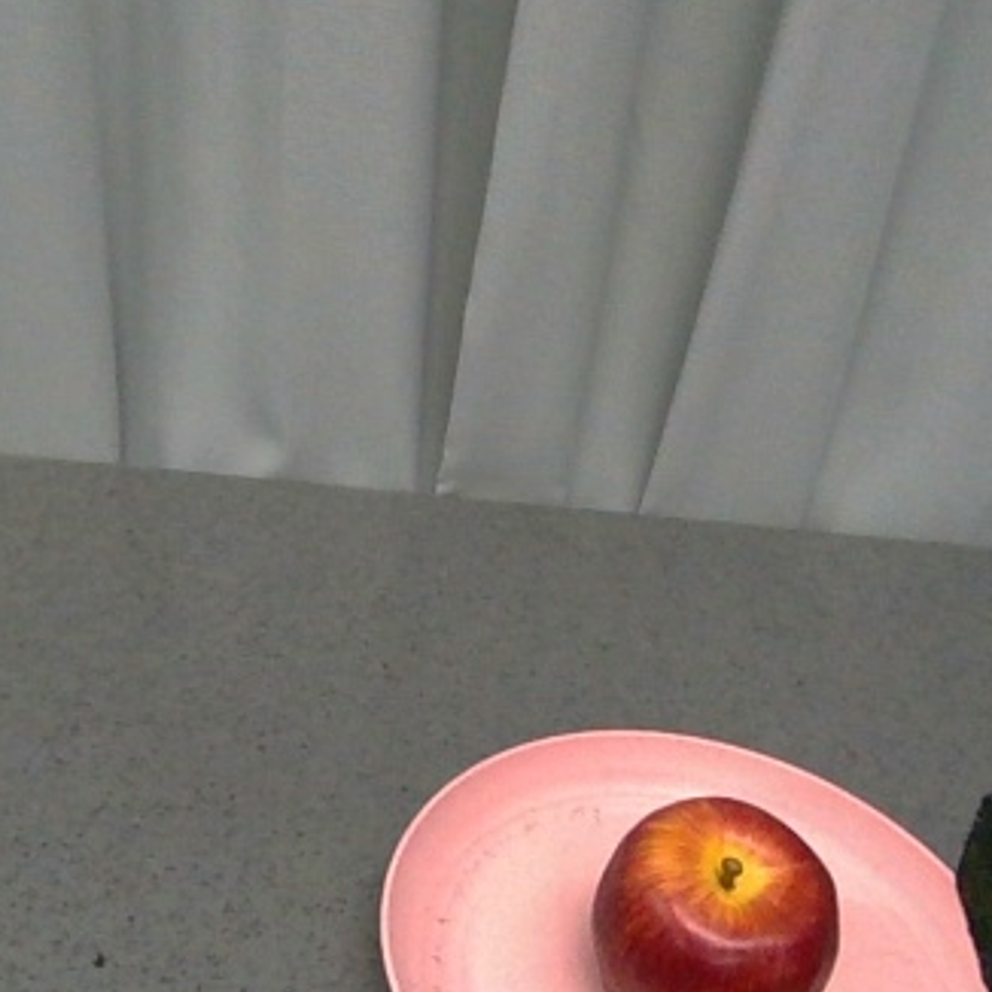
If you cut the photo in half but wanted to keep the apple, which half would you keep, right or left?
Right.
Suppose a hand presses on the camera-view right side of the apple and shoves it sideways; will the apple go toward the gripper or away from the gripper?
Toward the gripper.
